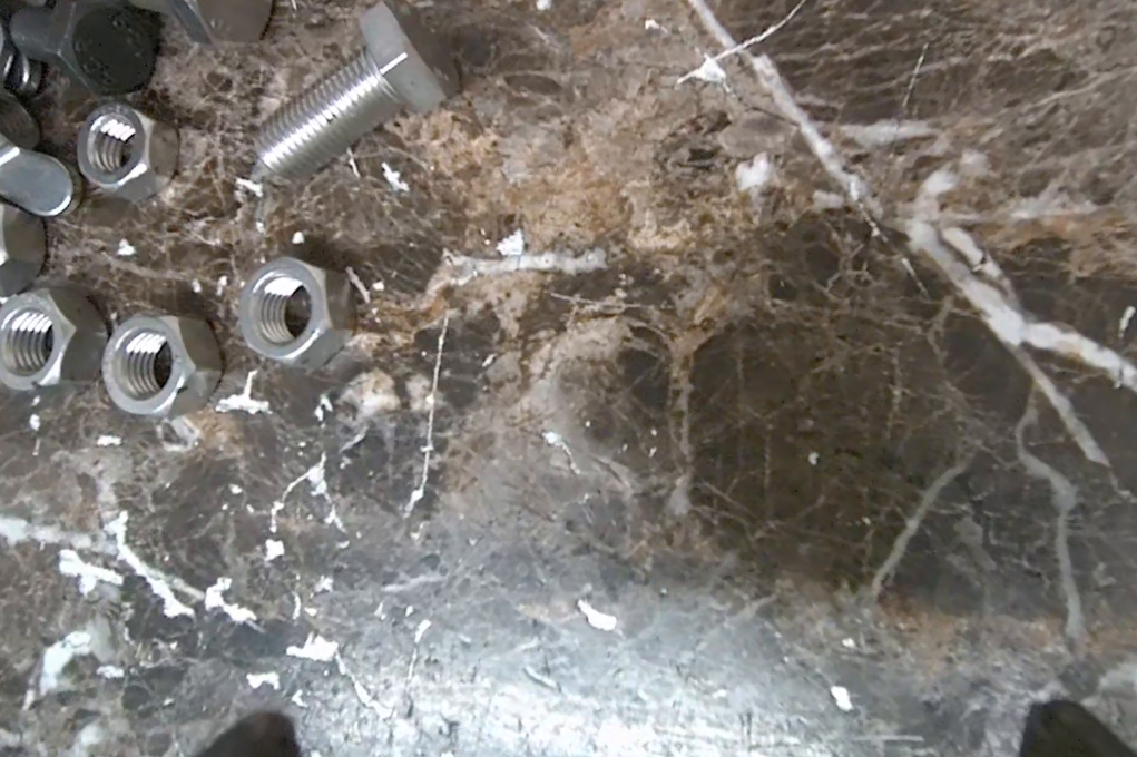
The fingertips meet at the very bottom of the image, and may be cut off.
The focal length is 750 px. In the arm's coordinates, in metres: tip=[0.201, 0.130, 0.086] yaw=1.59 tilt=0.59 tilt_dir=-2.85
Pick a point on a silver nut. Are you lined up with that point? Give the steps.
Silver nut: at (297, 301)
Where the gripper would land: (725, 596)
Gap right in the picture ≈ -0.111 m
Gap up in the picture ≈ 0.064 m
Picture right, in the arm's axes = (cos(yaw), sin(yaw)) = (cos(1.59), sin(1.59)) = (-0.019, 1.000)
Picture up, in the arm's axes = (-sin(yaw), cos(yaw)) = (-1.000, -0.019)
Move = gap right * picture right + gap up * picture up = -0.111 * (-0.019, 1.000) + 0.064 * (-1.000, -0.019) = (-0.062, -0.112) m
New position = tip + move = (0.201, 0.130) + (-0.062, -0.112) = (0.139, 0.018) m
Distance to move = sqrt((-0.062)^2 + (-0.112)^2) = 0.128 m
Lined up (within 0.02 m)? 0.128 >= 0.02, so no
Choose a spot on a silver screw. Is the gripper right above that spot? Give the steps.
Silver screw: at (401, 72)
Where the gripper would land: (725, 596)
Gap right in the picture ≈ -0.072 m
Gap up in the picture ≈ 0.110 m
Picture right, in the arm's axes = (cos(yaw), sin(yaw)) = (cos(1.59), sin(1.59)) = (-0.019, 1.000)
Picture up, in the arm's axes = (-sin(yaw), cos(yaw)) = (-1.000, -0.019)
Move = gap right * picture right + gap up * picture up = -0.072 * (-0.019, 1.000) + 0.110 * (-1.000, -0.019) = (-0.109, -0.074) m
New position = tip + move = (0.201, 0.130) + (-0.109, -0.074) = (0.092, 0.056) m
Distance to move = sqrt((-0.109)^2 + (-0.074)^2) = 0.132 m
Lined up (within 0.02 m)? 0.132 >= 0.02, so no
